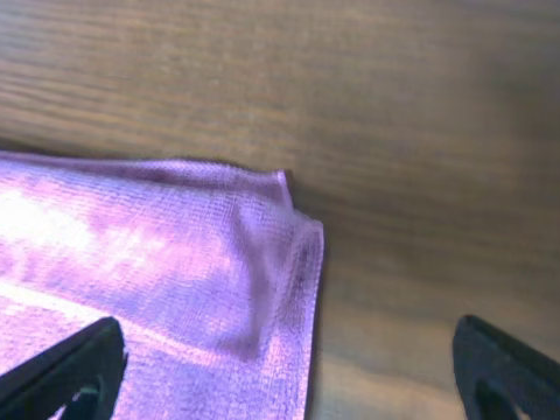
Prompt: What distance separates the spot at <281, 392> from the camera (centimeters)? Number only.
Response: 15.8

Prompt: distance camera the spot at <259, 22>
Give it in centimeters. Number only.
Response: 18.6

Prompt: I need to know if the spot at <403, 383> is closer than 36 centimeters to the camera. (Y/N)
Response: Y.

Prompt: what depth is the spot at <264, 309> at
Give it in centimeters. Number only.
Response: 16.1

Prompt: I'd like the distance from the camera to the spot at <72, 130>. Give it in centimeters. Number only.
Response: 18.9

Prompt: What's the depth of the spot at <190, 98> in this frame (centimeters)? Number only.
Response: 18.4

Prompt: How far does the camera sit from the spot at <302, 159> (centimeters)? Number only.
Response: 17.3

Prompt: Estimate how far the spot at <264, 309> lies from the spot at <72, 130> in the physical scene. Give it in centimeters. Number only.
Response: 13.0

